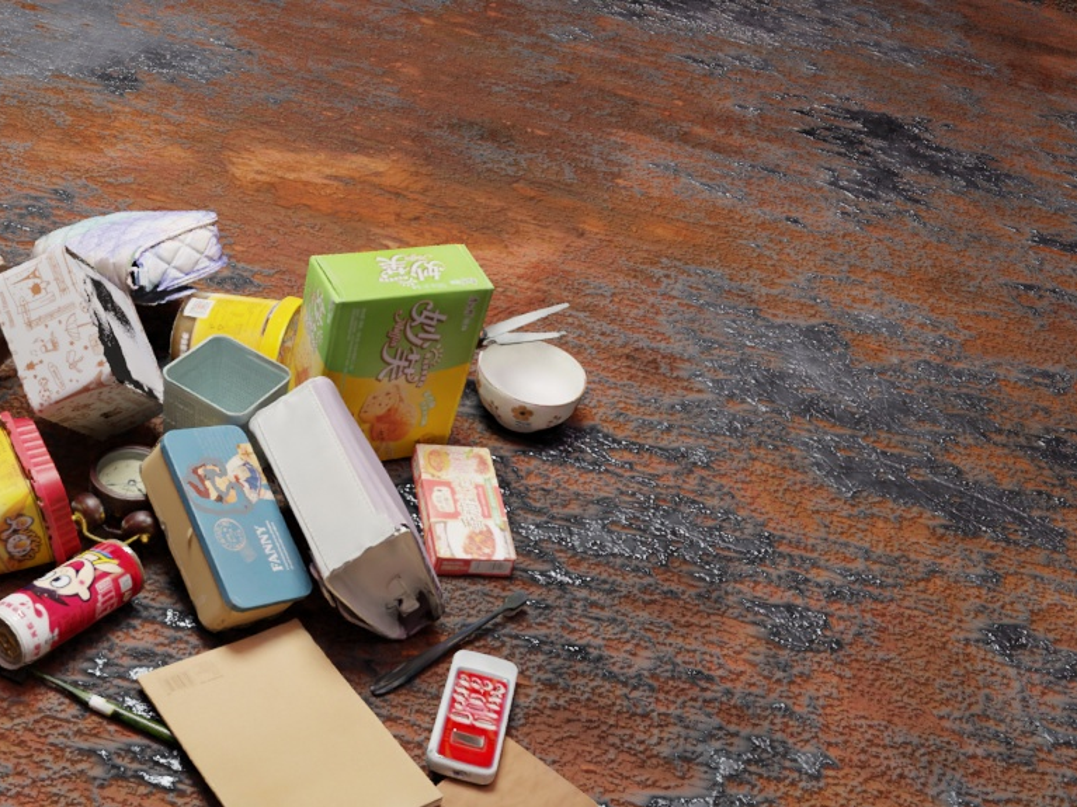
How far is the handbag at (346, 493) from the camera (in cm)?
110.3
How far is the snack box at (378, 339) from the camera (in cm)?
120.1
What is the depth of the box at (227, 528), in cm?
107.5
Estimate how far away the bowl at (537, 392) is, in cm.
132.6
